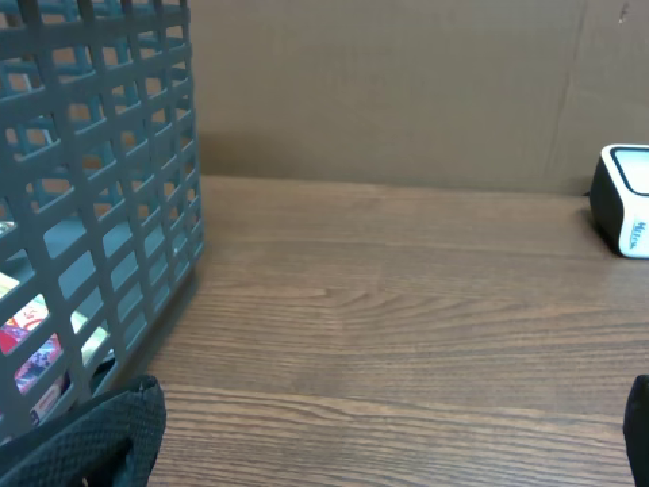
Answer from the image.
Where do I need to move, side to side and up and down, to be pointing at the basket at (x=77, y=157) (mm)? 136 mm to the left, then 22 mm up.
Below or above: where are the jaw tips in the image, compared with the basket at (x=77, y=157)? Below.
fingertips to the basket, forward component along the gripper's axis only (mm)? 118 mm.
